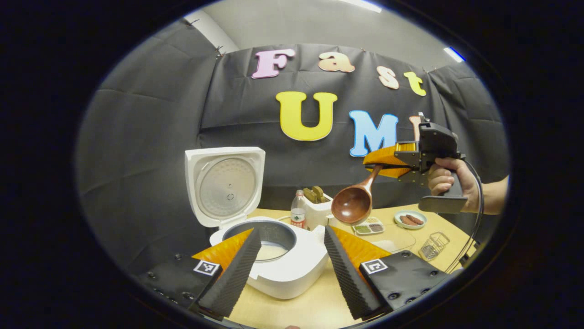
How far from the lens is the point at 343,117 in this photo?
2.598 ft

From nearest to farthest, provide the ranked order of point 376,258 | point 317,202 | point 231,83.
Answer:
point 376,258 < point 317,202 < point 231,83

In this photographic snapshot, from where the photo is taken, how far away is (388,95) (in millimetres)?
737

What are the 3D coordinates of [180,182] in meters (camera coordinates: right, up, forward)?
(-0.640, -0.096, 0.660)

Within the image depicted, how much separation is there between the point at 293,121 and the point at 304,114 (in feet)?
0.267

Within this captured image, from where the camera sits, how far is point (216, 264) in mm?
65

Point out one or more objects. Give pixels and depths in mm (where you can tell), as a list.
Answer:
- inner pot (270, 252): 455 mm
- water bottle (298, 210)
- white rice cooker (278, 273): 209 mm
- wooden table (319, 306)
- wooden spoon (351, 203)
- white toaster (317, 208): 595 mm

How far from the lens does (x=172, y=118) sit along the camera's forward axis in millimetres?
571

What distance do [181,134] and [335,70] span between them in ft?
3.560

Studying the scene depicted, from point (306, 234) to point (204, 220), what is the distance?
1.043ft

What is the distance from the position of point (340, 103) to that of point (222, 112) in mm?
745

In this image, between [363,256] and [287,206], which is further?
[287,206]

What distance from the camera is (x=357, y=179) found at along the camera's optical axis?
84.1 centimetres

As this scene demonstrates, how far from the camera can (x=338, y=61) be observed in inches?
28.80

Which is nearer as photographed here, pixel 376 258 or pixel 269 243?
pixel 376 258

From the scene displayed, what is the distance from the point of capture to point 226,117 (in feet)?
2.638

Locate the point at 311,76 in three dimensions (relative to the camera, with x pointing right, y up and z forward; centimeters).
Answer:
(13.3, 67.1, 76.7)

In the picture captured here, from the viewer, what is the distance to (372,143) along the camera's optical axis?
0.801 m
